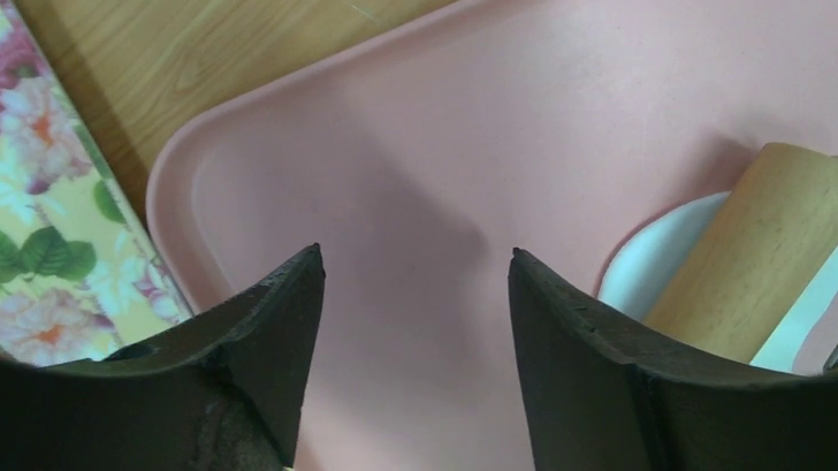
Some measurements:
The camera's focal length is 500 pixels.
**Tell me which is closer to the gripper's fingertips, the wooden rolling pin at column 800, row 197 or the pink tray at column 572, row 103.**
the pink tray

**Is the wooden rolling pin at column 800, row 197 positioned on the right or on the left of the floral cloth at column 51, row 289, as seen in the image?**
right

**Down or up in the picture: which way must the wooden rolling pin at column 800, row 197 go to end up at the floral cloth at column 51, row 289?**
down

